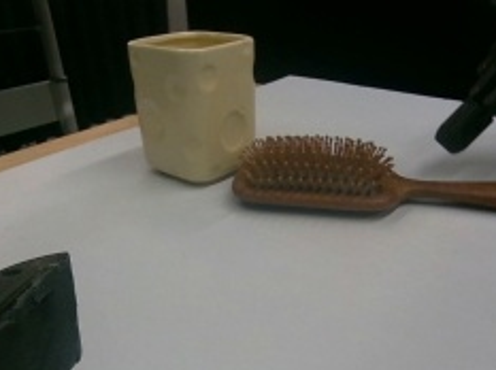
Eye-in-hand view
Should a gripper that must stay clear of the brown wooden hairbrush avoid moving right from the cup, as seen by the camera? Answer: yes
In a Ken Burns effect going from the brown wooden hairbrush to the cup, does the view drift right or left? Answer: left
